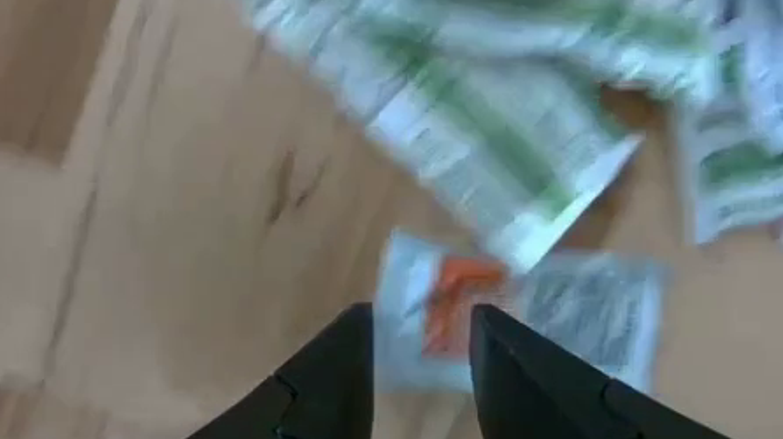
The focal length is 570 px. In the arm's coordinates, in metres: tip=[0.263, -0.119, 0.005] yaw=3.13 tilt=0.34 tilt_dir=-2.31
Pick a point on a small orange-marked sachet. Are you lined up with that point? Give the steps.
Small orange-marked sachet: pixel (457, 306)
Going straight down, the gripper lands at: (412, 328)
Offset right in the picture: about 0.010 m
Offset up in the picture: about 0.004 m
Picture right, in the arm's axes = (cos(yaw), sin(yaw)) = (cos(3.13), sin(3.13)) = (-1.000, 0.012)
Picture up, in the arm's axes = (-sin(yaw), cos(yaw)) = (-0.012, -1.000)
Move = offset right * picture right + offset up * picture up = 0.010 * (-1.000, 0.012) + 0.004 * (-0.012, -1.000) = (-0.010, -0.004) m
Goal = tip + move = (0.263, -0.119) + (-0.010, -0.004) = (0.253, -0.123) m
Distance to move = sqrt((-0.010)^2 + (-0.004)^2) = 0.011 m
Lined up (within 0.02 m)? 0.011 < 0.02, so yes
